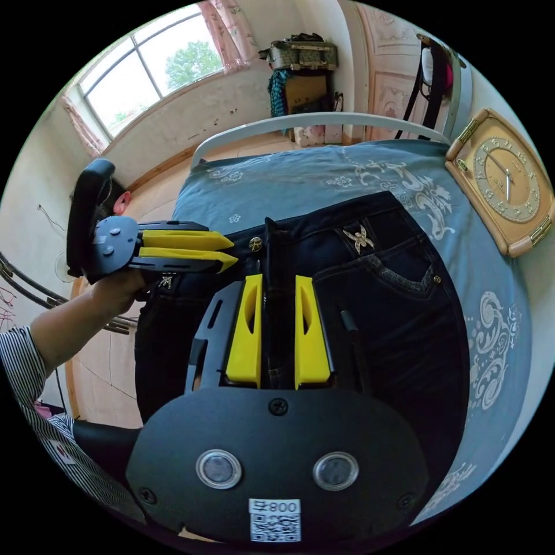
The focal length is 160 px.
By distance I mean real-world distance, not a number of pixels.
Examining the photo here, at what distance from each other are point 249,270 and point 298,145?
263.1cm

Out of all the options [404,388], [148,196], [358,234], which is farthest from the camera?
[148,196]

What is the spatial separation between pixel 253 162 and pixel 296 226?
40.6cm

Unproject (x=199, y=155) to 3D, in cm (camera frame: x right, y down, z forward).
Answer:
(-33.2, -51.2, 48.8)

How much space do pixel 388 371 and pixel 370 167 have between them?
60.1cm

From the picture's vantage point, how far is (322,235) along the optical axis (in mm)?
322

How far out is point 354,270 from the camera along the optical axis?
0.29 meters

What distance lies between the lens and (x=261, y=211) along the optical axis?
1.361ft

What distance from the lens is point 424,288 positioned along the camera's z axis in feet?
0.83

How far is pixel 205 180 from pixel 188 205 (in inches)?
5.23

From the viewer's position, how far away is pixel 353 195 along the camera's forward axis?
1.281 ft

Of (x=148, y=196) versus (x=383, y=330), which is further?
(x=148, y=196)

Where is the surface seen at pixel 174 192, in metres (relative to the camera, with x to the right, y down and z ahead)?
(-1.713, -1.450, 2.045)

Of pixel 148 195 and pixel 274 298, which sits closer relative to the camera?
pixel 274 298

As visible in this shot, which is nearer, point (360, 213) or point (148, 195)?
point (360, 213)

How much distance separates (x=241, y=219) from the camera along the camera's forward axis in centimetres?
41.6

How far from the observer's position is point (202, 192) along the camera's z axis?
1.622ft

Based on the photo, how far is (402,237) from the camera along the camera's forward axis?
293 millimetres

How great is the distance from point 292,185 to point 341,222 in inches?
8.49

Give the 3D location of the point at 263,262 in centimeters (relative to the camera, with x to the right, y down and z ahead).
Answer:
(-3.4, -3.8, 31.3)

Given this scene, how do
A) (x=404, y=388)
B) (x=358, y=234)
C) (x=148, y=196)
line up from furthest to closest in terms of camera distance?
(x=148, y=196), (x=358, y=234), (x=404, y=388)

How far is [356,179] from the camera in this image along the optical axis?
412 millimetres

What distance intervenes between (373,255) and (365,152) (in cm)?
49.6
